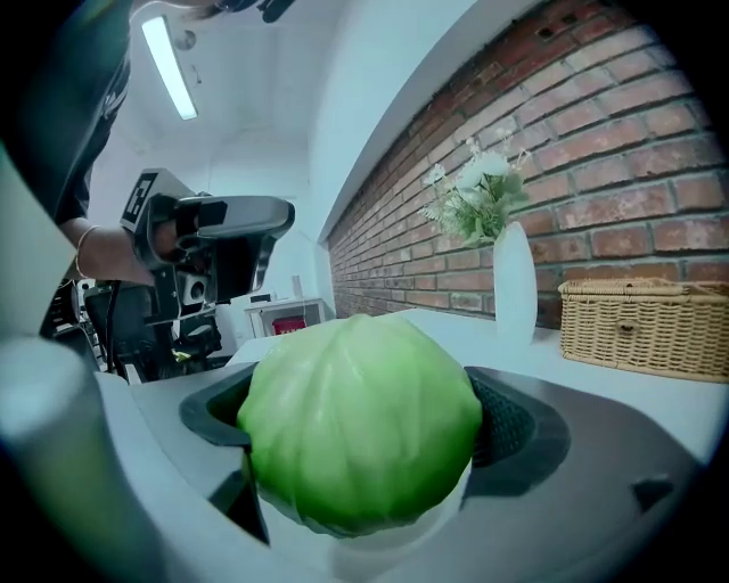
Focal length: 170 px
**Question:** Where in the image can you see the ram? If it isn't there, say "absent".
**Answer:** absent

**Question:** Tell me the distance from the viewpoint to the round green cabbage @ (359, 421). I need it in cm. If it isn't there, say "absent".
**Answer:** Somewhere near 5.6 cm.

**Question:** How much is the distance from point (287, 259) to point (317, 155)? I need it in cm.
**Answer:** Estimated: 127.2 cm.

